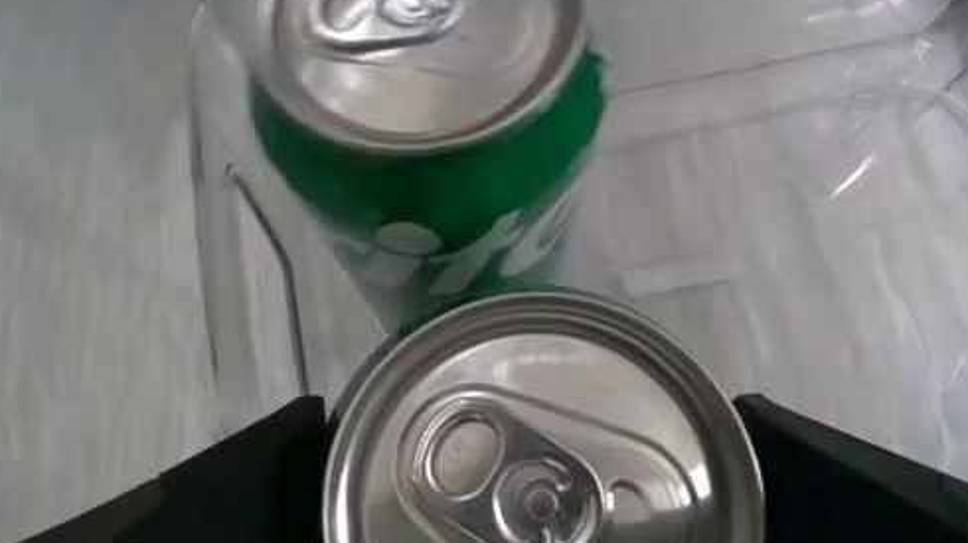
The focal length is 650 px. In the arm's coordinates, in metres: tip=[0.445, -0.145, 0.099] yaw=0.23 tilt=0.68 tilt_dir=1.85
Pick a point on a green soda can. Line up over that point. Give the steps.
Green soda can: pixel (544, 484)
Where the gripper would land: (532, 421)
Error right in the picture ≈ 0.000 m
Error up in the picture ≈ -0.012 m
Picture right, in the arm's axes = (cos(yaw), sin(yaw)) = (cos(0.23), sin(0.23)) = (0.974, 0.228)
Picture up, in the arm's axes = (-sin(yaw), cos(yaw)) = (-0.228, 0.974)
Move = error right · picture right + error up · picture up = 0.000 · (0.974, 0.228) + (-0.012) · (-0.228, 0.974) = (0.003, -0.012) m
Target = tip + move = (0.445, -0.145) + (0.003, -0.012) = (0.448, -0.157) m
Length of the move = √(0.003² + (-0.012)²) = 0.012 m
Lined up to begin with (within 0.02 m)? 0.012 < 0.02, so yes
